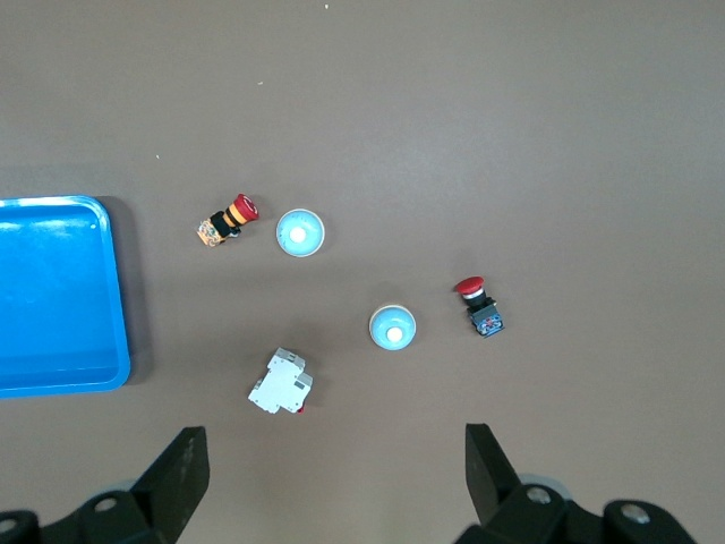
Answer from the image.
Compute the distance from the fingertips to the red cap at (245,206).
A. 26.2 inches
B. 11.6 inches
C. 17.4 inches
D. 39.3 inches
C.
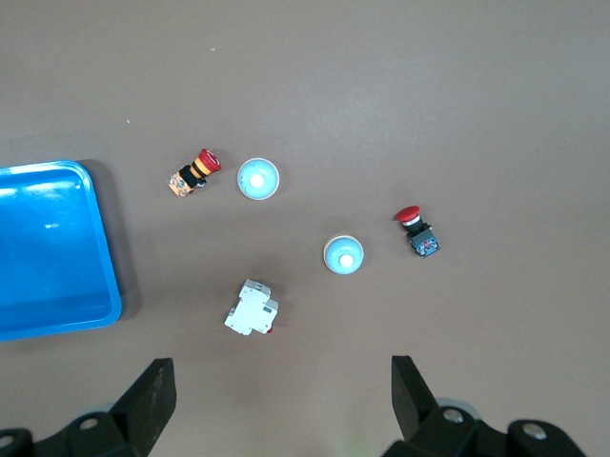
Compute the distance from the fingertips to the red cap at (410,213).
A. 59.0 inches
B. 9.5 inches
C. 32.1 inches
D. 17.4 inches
D.
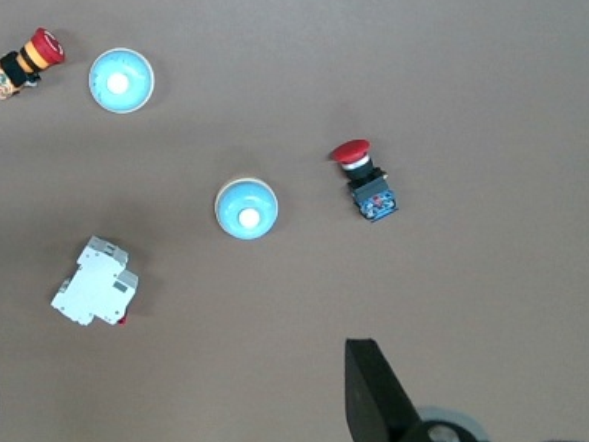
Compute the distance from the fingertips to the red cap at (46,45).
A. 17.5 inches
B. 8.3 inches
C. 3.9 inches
A.
